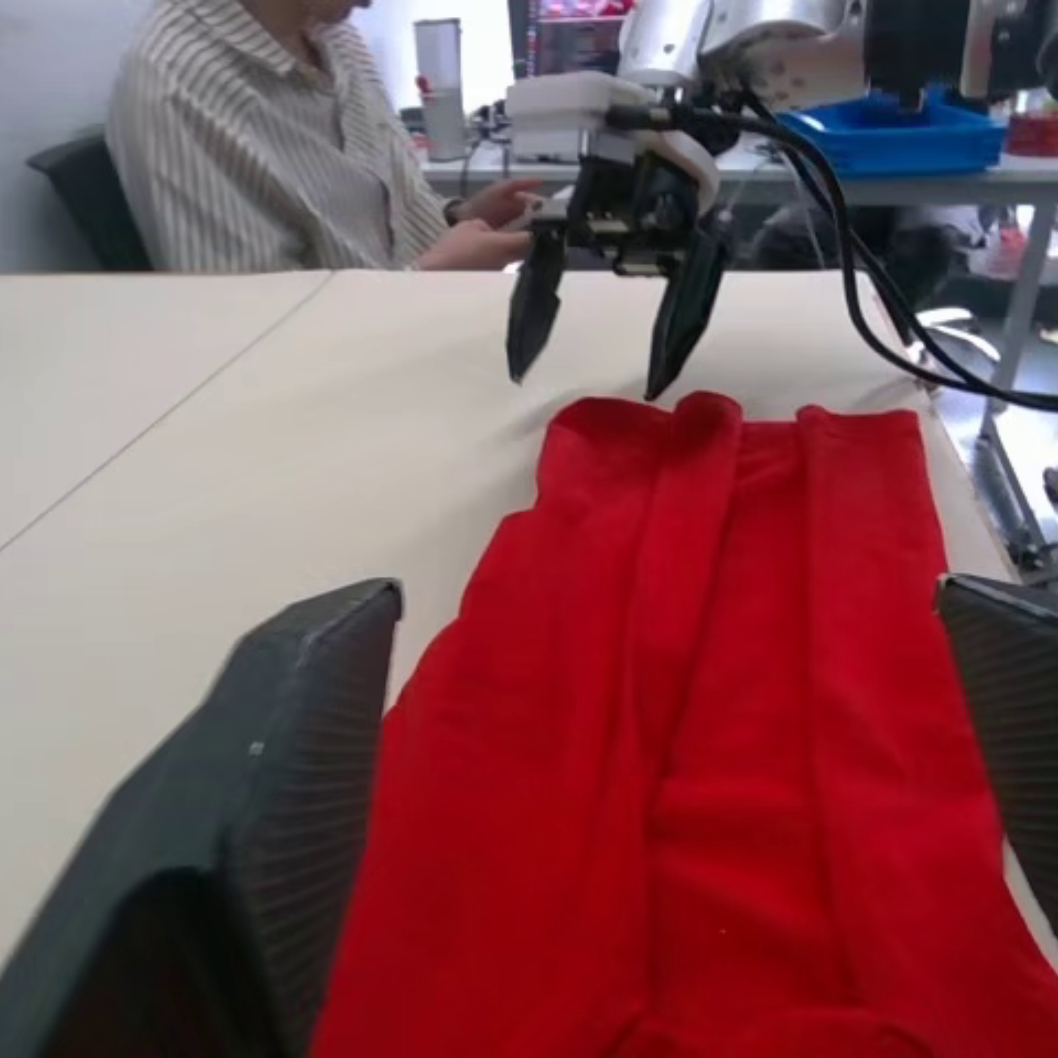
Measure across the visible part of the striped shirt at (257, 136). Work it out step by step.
True size: about 33.7 cm
Edge pixels: (109, 136), (408, 136)
Apparent size = 408 - 109 = 299 px
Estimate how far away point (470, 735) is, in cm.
24.8
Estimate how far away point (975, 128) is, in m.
0.920
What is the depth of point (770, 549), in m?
0.327
